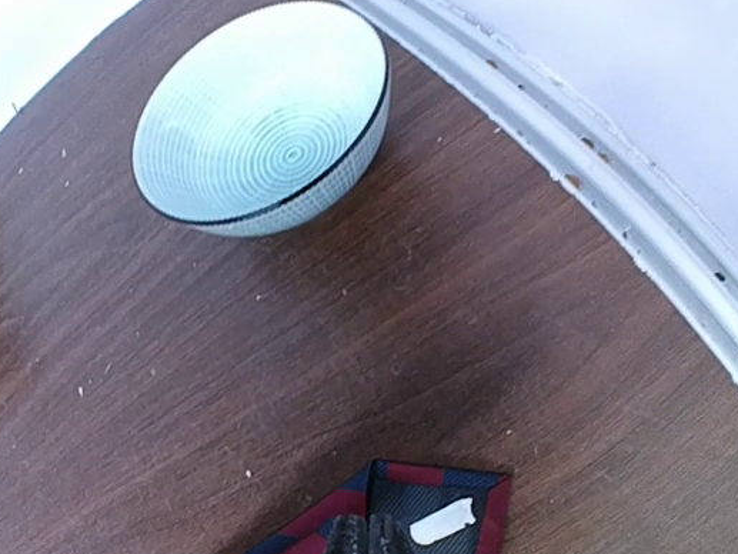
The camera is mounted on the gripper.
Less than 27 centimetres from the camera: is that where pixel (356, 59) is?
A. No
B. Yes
B. Yes
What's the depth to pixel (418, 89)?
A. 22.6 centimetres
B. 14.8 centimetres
A. 22.6 centimetres
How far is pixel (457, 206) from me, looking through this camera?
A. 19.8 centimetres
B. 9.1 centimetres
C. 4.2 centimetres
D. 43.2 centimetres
A. 19.8 centimetres
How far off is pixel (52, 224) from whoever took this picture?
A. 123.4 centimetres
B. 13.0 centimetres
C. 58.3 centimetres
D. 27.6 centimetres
D. 27.6 centimetres
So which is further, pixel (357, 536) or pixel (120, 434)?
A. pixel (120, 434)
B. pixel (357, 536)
A. pixel (120, 434)
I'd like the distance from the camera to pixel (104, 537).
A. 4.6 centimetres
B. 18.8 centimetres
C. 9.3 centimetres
B. 18.8 centimetres
